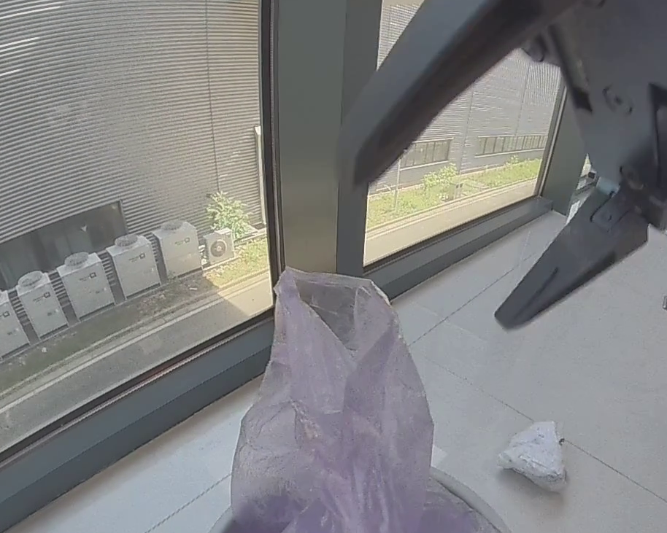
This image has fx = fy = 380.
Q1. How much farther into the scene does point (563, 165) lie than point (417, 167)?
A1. Something like 58 cm.

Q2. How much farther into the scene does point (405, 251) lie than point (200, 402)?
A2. Something like 43 cm.

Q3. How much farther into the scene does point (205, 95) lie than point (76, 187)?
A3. Something like 8 cm.

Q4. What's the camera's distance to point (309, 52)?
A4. It's roughly 50 cm from the lens.

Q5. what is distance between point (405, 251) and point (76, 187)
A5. Close to 78 cm.

